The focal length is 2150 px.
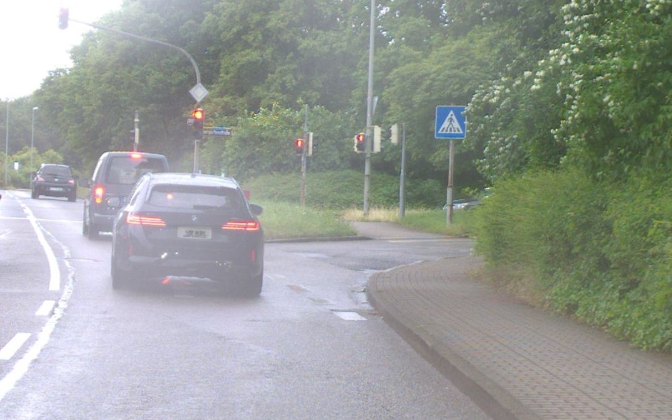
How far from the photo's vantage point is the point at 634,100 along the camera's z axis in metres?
21.3

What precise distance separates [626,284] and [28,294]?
8.15 metres

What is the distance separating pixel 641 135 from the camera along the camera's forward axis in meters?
21.1

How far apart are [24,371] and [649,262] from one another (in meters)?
5.84

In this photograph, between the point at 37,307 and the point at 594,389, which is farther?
the point at 37,307

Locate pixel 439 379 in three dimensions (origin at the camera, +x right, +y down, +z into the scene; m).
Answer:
(0.78, 1.27, 16.22)

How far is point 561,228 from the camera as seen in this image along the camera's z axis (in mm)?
24850

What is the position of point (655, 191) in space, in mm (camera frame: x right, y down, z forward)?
(3065, -174, 20657)

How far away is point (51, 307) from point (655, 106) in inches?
280

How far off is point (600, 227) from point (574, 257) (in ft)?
7.64

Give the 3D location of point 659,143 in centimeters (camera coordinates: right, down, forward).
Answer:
(343, -70, 2277)

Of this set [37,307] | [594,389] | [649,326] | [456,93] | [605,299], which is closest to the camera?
[594,389]

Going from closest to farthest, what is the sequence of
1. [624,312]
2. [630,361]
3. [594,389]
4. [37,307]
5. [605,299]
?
[594,389] → [630,361] → [624,312] → [605,299] → [37,307]

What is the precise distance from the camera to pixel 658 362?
16892mm

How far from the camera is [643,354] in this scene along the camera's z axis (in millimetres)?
17407

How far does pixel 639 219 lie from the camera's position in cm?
1991

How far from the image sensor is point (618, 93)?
21.8 m

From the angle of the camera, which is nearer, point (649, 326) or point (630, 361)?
point (630, 361)

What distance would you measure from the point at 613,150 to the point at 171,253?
20.1ft

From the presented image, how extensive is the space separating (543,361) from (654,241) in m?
2.56

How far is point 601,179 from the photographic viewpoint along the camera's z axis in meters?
24.9

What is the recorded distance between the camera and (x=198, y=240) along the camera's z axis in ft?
86.1

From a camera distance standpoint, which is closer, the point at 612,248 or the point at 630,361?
the point at 630,361
